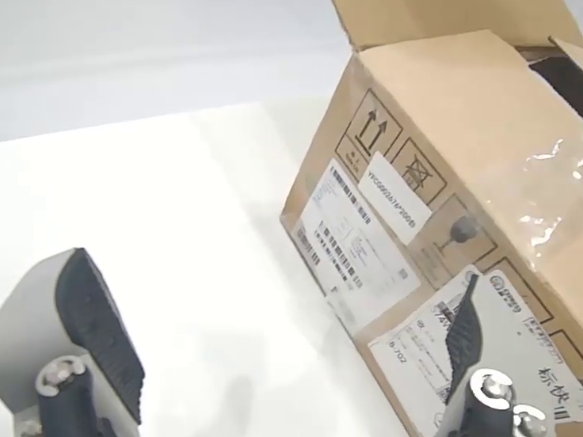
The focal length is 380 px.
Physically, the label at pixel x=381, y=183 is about five centimetres in length.
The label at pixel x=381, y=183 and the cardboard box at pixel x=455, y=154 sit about five centimetres from each other.
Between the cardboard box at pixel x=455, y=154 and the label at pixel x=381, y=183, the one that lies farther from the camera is the label.
